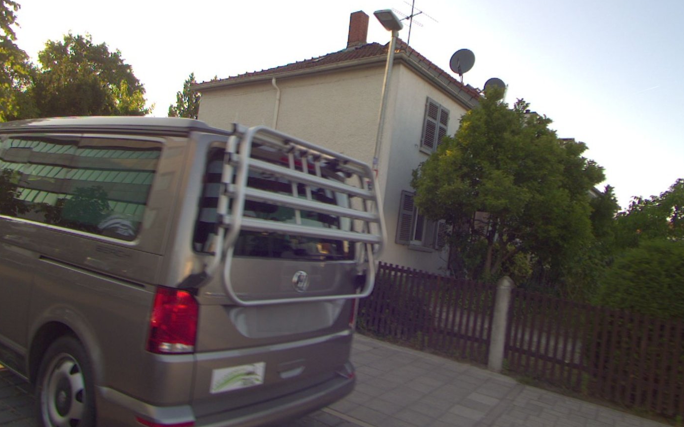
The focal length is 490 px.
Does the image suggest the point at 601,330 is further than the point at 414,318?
No

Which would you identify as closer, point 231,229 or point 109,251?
point 231,229

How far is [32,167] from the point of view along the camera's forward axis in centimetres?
328

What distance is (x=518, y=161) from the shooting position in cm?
998

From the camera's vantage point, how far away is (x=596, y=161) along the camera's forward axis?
1059 centimetres

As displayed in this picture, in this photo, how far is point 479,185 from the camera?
11024 mm

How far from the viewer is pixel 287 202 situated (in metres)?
2.69

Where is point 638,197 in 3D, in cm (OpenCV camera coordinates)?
(1255, -62, 2109)

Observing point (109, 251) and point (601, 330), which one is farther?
point (601, 330)

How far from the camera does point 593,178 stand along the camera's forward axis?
1065cm

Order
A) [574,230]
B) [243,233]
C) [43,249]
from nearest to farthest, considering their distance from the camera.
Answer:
[243,233]
[43,249]
[574,230]

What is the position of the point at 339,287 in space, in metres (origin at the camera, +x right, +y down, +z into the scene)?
(-0.02, 0.51, 3.44)

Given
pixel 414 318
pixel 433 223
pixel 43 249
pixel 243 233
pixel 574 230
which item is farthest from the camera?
pixel 433 223

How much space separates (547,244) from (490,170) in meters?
2.47

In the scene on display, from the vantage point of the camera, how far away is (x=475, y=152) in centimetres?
1046

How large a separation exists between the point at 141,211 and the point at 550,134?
9.03 meters

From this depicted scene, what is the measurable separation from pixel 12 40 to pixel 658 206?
21652mm

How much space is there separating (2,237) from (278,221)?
6.80 feet

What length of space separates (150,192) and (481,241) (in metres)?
9.79

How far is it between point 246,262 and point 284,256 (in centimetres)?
28

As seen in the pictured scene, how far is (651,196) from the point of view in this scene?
1967cm

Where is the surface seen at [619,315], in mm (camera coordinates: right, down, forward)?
(3172, 1130, 5660)

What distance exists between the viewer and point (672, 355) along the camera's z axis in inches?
211
